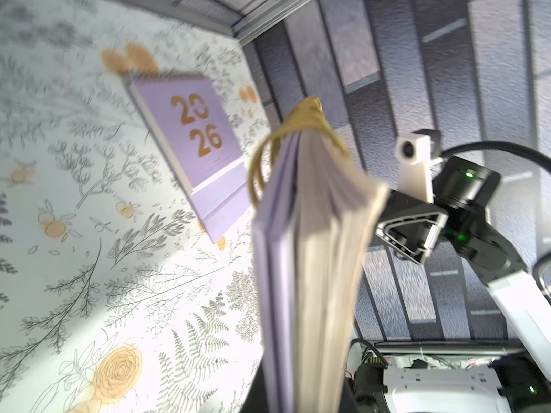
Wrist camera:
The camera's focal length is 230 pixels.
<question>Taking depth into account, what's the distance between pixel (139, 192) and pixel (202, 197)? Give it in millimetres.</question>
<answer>around 84 mm</answer>
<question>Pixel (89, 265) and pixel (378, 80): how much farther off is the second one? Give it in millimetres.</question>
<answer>around 297 mm</answer>
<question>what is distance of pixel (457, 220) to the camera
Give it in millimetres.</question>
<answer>around 320 mm</answer>
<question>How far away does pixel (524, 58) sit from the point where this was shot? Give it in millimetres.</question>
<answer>around 406 mm</answer>
